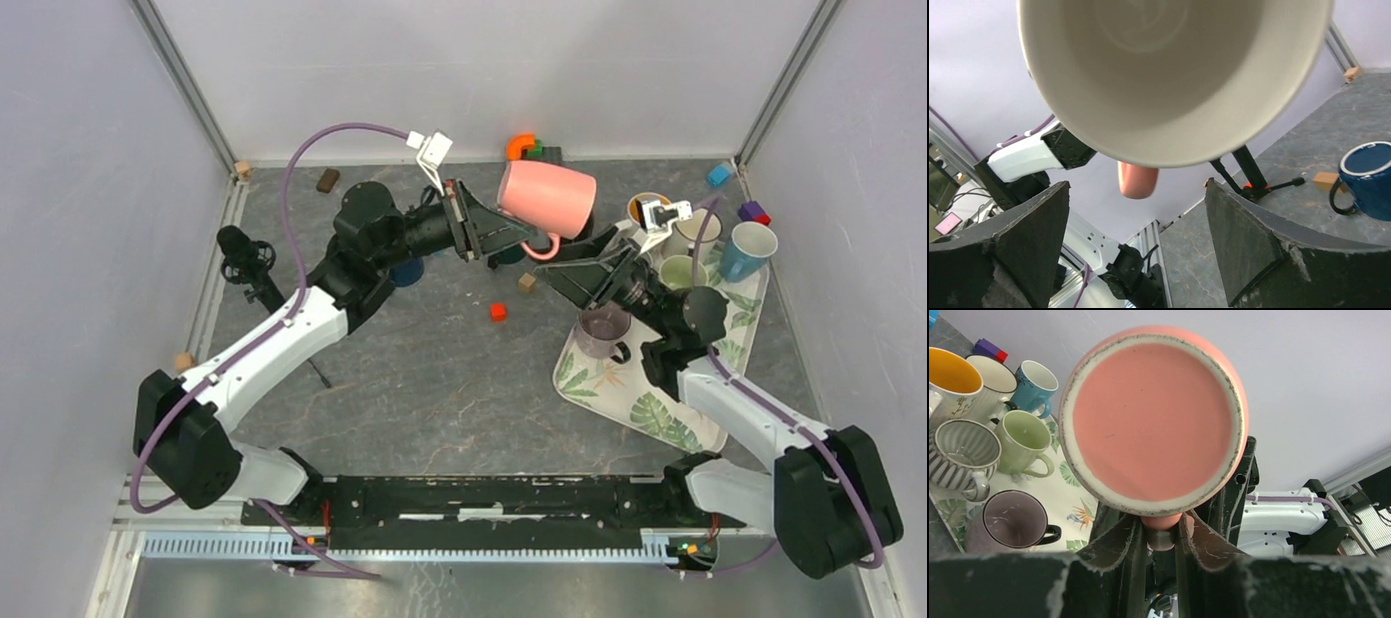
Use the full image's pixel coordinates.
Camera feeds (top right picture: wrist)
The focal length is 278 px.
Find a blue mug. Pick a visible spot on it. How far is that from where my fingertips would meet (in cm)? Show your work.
Where the fingertips would meet: at (1137, 186), depth ≈ 15.0 cm
Blue mug: at (1376, 180), depth ≈ 36.8 cm
Ahead = object depth - fingertip depth = 36.8 - 15.0 = 21.8 cm
Right of the fingertips ≈ 31.7 cm
Down from the fingertips ≈ 1.8 cm
Distance = sqrt(ahead^2 + right^2 + down^2) = sqrt(21.8^2 + 31.7^2 + 1.8^2) = 38.5 cm
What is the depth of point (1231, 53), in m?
0.113
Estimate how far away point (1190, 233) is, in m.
0.716
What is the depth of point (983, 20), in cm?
72.1
